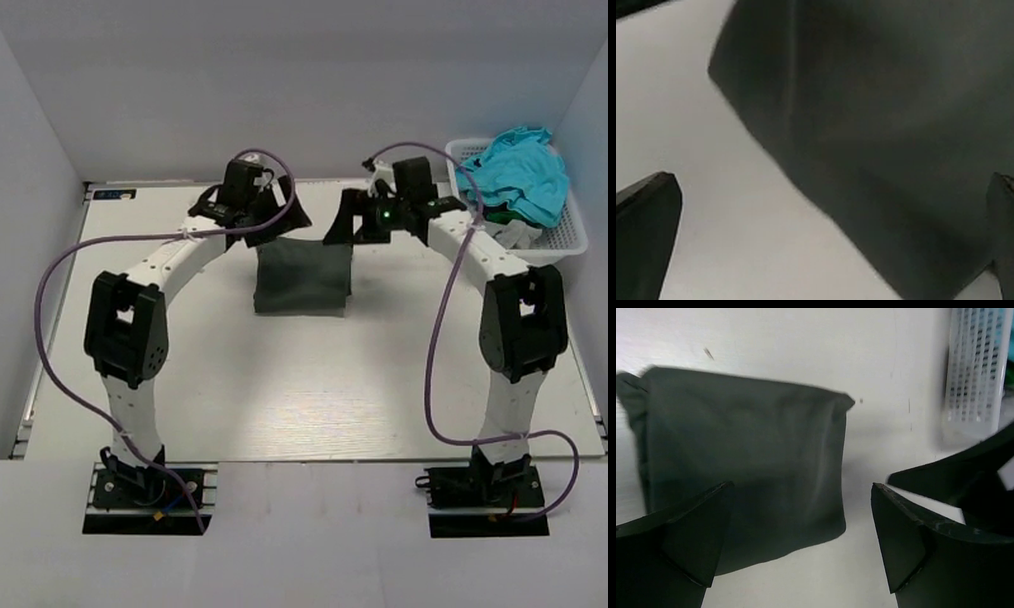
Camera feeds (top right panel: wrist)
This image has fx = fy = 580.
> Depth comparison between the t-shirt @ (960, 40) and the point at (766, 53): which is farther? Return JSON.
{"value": "point at (766, 53)"}
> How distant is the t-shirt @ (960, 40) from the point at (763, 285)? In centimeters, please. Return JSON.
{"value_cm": 20.6}
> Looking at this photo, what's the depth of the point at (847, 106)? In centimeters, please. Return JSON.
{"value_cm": 29.0}
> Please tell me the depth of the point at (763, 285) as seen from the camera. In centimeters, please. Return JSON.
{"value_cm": 37.4}
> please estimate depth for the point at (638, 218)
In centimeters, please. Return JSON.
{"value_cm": 12.4}
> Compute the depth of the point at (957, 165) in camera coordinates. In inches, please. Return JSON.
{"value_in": 10.4}
